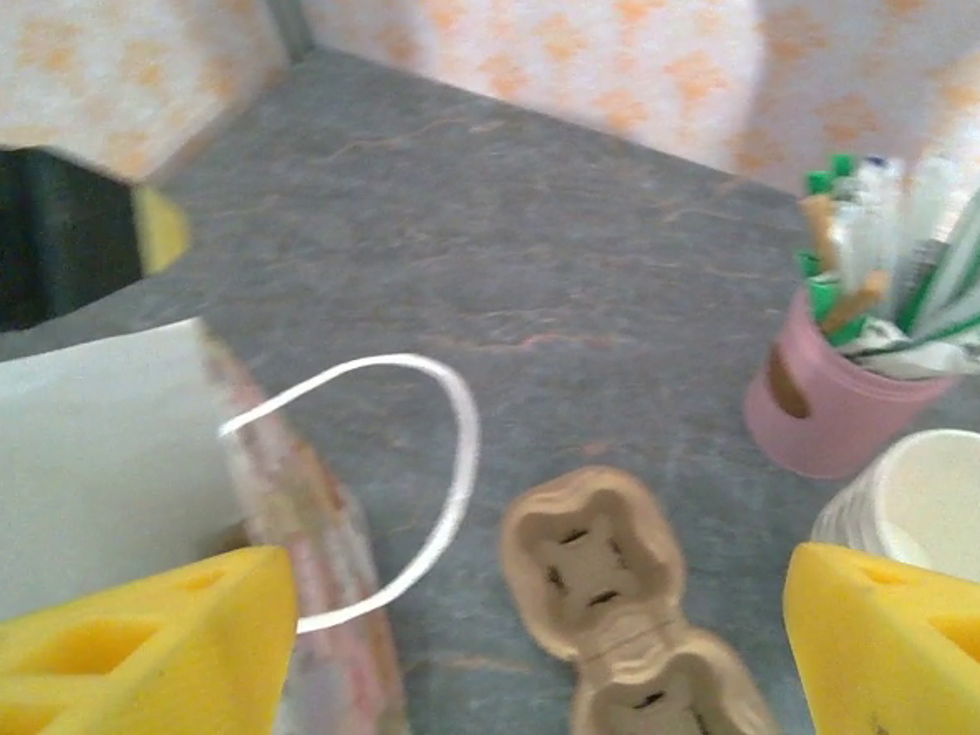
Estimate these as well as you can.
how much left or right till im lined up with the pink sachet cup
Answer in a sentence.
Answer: With respect to the gripper tips, the lateral displacement of the pink sachet cup is 18.6 cm to the right.
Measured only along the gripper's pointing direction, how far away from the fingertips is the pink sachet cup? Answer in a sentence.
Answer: Ignoring sideways offset, the pink sachet cup is ahead of the fingertips along the tool axis by 29.2 cm.
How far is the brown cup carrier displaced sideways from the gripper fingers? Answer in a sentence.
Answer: Seen from the wrist camera, the brown cup carrier is offset from the fingertips by 3.6 cm to the right.
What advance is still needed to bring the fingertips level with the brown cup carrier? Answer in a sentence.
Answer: Along where the gripper points, the separation between its tips and the brown cup carrier is 26.0 cm.
